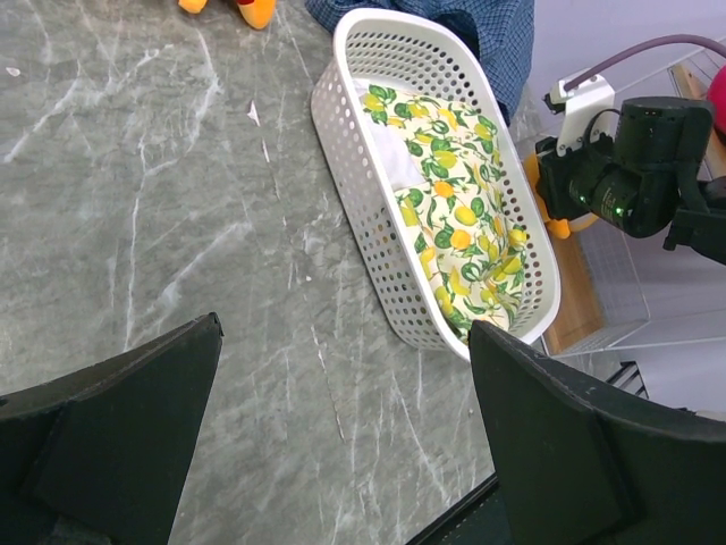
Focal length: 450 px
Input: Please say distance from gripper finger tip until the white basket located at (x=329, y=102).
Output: 315 mm
